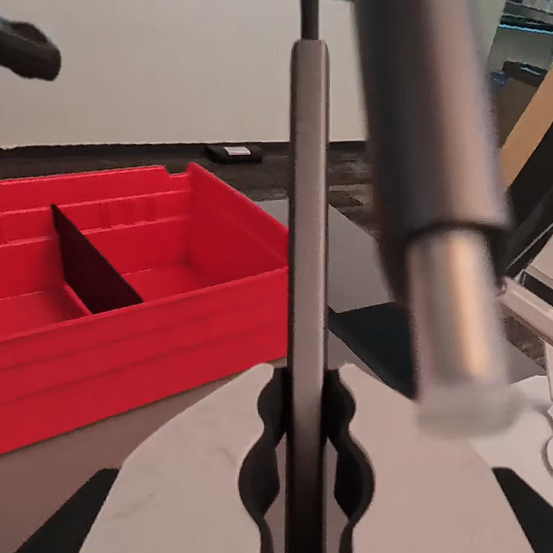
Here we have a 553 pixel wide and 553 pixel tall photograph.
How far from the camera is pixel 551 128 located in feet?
1.343

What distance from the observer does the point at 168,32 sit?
295.7cm

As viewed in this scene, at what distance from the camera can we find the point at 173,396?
0.456 metres

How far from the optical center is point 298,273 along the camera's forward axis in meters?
0.130

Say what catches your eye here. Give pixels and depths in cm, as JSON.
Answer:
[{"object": "thicker grey cylinder", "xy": [422, 95], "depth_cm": 6.0}, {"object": "slim grey hub", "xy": [309, 314], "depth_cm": 12.6}, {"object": "red divided bin", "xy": [92, 336], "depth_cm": 37.1}]

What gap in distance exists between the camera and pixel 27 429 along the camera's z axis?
0.381 meters

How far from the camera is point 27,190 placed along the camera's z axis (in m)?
0.527

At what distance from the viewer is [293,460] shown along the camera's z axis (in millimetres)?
117
